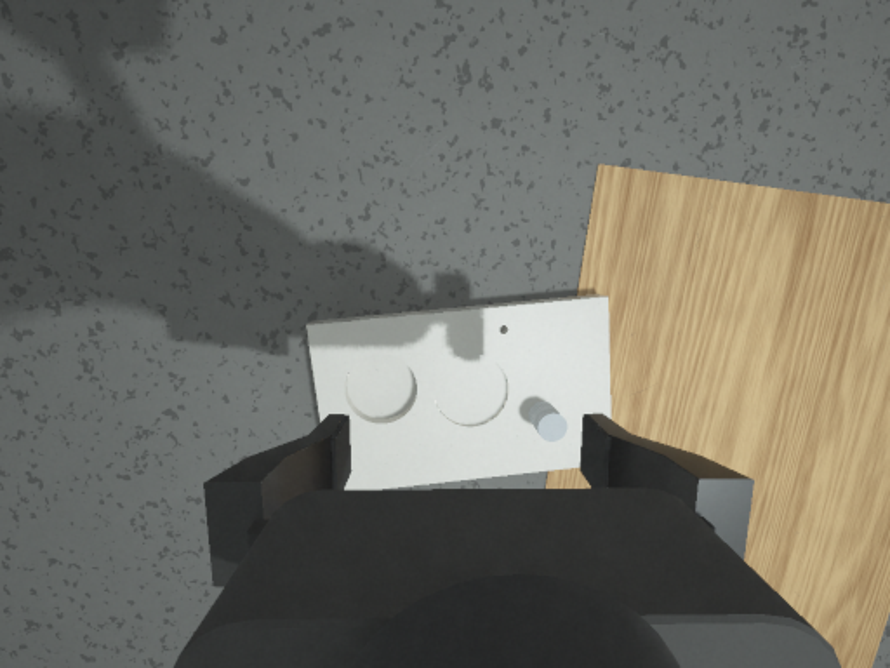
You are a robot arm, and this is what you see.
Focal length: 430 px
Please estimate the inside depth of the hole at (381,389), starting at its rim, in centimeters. 0.9
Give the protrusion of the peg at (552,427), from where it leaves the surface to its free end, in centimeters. 2.2
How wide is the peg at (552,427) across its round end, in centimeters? 1.8
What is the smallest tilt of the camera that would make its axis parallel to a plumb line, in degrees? 10
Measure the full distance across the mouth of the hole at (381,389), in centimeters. 4.5
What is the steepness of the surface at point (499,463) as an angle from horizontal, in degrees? 0
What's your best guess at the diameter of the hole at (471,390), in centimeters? 4.8
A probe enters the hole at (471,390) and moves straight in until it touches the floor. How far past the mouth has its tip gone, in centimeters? 0.4
